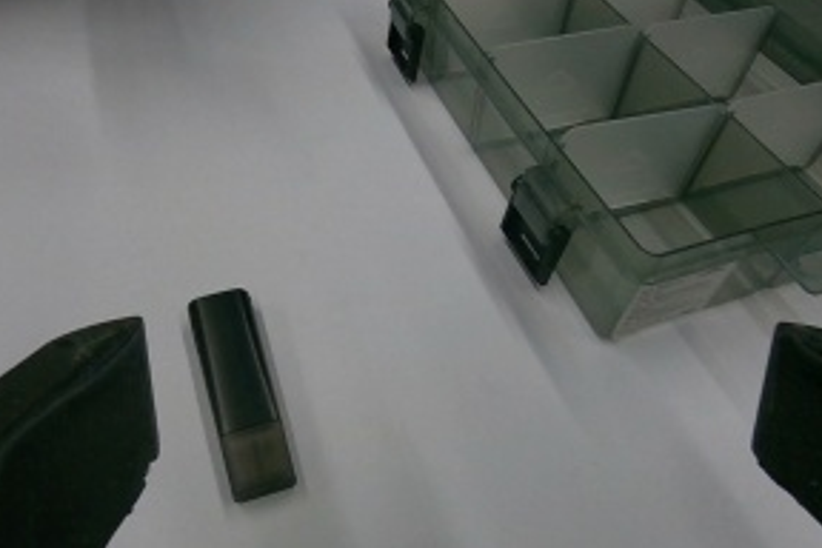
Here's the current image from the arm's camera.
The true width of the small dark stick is 1.7 centimetres.
